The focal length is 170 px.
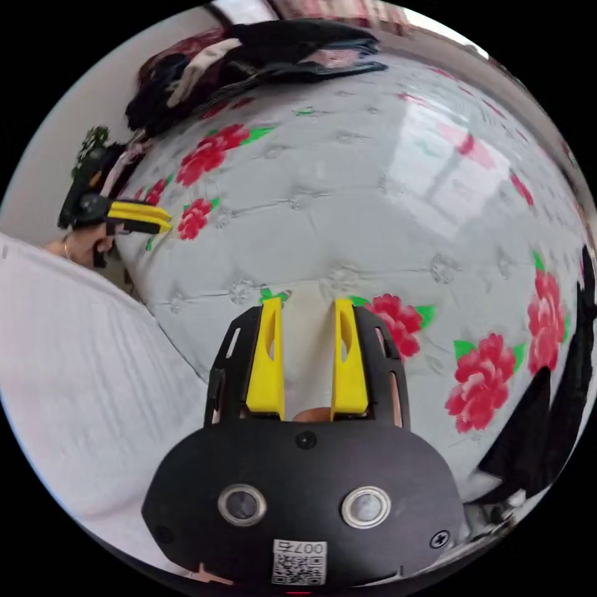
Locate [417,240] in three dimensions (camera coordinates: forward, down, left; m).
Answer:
(0.163, -0.071, -0.131)

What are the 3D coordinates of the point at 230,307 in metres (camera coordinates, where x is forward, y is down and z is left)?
(0.205, 0.004, 0.086)

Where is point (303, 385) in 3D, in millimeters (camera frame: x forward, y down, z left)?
(177, 88, -3)

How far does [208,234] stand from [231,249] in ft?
0.190

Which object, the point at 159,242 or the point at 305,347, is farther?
the point at 159,242

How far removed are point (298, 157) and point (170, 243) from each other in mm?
259

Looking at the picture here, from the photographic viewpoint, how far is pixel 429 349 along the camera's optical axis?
0.495 ft

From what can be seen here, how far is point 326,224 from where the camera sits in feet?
0.615

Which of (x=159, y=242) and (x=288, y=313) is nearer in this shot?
(x=288, y=313)

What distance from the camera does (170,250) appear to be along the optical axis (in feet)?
0.819

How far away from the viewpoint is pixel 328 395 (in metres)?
0.171

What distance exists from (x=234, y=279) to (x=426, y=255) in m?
0.227

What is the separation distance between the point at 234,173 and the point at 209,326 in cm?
24.7

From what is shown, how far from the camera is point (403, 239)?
16.6 cm

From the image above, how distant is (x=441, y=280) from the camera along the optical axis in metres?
0.153

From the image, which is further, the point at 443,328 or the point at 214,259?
the point at 214,259

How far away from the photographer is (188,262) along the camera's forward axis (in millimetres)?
233

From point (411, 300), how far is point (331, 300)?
0.279 ft

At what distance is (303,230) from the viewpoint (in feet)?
0.632

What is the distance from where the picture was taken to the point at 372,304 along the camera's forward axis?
0.169 meters

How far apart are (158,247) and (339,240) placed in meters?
0.331
